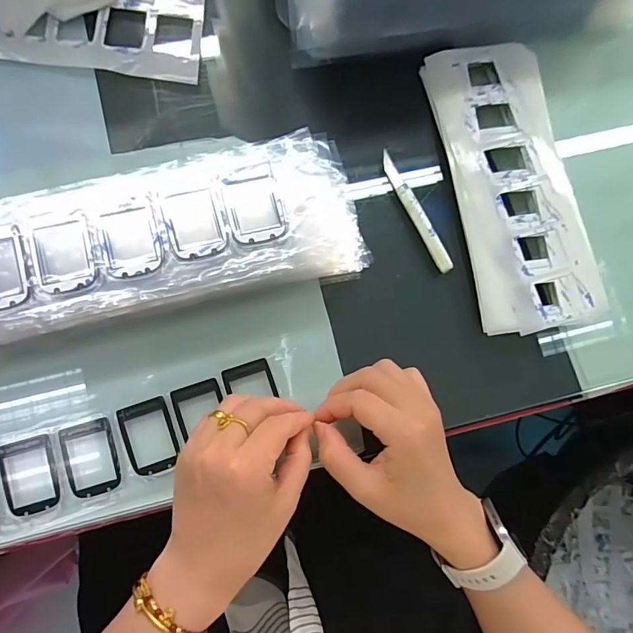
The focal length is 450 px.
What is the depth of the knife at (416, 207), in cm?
35.9
